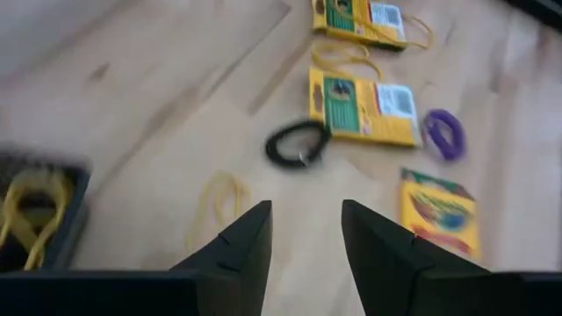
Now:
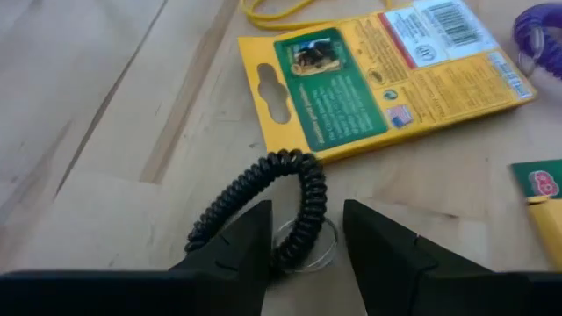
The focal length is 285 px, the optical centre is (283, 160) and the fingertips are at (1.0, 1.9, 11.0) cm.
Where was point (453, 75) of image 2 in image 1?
[394, 123]
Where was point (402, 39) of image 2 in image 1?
[380, 98]
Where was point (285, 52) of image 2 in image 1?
[328, 83]
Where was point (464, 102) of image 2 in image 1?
[394, 136]
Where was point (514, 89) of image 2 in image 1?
[415, 138]
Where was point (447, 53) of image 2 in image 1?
[396, 113]
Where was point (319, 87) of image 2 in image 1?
[337, 104]
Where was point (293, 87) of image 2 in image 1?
[327, 99]
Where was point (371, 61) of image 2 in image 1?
[363, 103]
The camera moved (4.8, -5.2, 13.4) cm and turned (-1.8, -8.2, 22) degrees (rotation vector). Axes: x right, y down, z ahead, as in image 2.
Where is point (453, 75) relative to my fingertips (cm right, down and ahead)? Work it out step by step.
Match in image 1: (394, 123)
Lens distortion: small
Without the rotation = (394, 123) rotated by (1.8, 8.2, -22) degrees = (418, 61)
Shift in x = 418 - 453 = -35 px
Pixels from centre = 418 - 283 = 135 px
Depth = (focal length · move right - pixels from centre · move ahead) / shift = (285 · 4.8 - 135 · 13.4) / (-35) = (1368 - 1809) / (-35) = -441 / (-35) = 12.6 cm
Right of the camera = (x - centre x) · depth / focal length = (453 - 283) · 12.6 / 285 = 7.5 cm
Down from the camera = (y - centre y) · depth / focal length = (75 - 160) · 12.6 / 285 = -3.8 cm
Offset = (right, down, depth) - fingertips = (7.5, -3.8, 12.6) - (1.0, 1.9, 11.0) = (6.5, -5.7, 1.6) cm
Is that point where the fingertips would close? no
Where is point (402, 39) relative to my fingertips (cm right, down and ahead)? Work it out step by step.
Match in image 1: (380, 98)
Lens distortion: small
Without the rotation = (380, 98) rotated by (1.8, 8.2, -22) degrees = (393, 43)
Shift in x = 393 - 402 = -9 px, too small to triangulate
Depth ≈ 13.3 cm
Right of the camera = (x - centre x) · depth / focal length = (402 - 283) · 13.3 / 285 = 5.6 cm
Down from the camera = (y - centre y) · depth / focal length = (39 - 160) · 13.3 / 285 = -5.6 cm
Offset = (right, down, depth) - fingertips = (5.6, -5.6, 13.3) - (1.0, 1.9, 11.0) = (4.6, -7.5, 2.3) cm
Is that point where the fingertips would close? no
